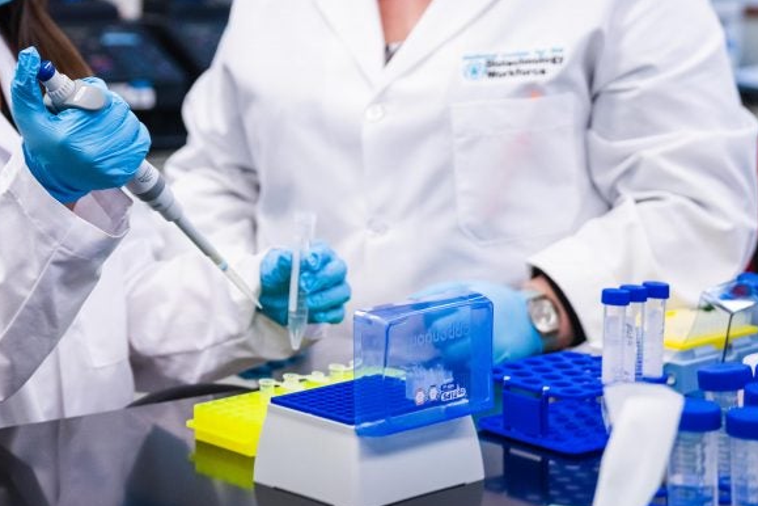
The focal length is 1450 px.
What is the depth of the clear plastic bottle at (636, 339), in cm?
108.3
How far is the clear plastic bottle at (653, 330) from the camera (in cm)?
108.7
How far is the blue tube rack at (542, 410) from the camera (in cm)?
108.6
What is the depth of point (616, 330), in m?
1.085
